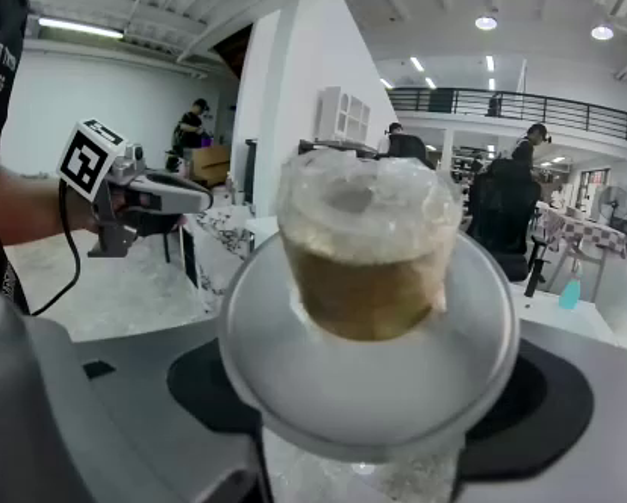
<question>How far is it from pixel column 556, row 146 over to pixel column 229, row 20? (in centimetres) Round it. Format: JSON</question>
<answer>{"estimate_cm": 769}</answer>
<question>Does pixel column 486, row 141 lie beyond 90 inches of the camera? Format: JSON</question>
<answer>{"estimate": true}</answer>
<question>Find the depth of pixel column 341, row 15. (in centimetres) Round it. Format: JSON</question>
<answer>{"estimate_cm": 227}</answer>
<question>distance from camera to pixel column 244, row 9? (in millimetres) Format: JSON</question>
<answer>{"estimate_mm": 1585}</answer>
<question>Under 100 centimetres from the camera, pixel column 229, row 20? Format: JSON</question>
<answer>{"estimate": false}</answer>
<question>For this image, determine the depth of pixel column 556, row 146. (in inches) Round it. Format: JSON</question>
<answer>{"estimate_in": 135}</answer>
